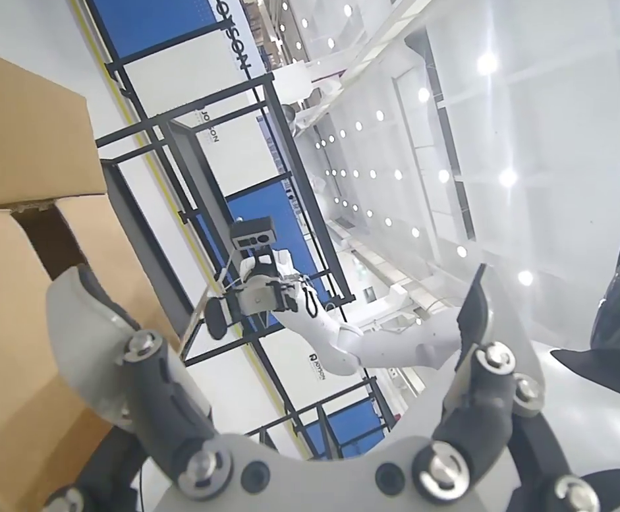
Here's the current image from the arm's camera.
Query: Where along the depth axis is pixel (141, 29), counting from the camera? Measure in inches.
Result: around 99.4 inches
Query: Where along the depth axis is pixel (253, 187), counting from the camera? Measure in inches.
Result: around 120.7 inches
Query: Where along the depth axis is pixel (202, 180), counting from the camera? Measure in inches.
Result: around 45.9 inches
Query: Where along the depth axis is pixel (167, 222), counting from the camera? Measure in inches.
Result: around 112.8 inches
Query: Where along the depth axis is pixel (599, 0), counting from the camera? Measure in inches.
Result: around 118.3 inches
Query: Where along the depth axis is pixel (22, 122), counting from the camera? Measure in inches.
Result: around 10.5 inches
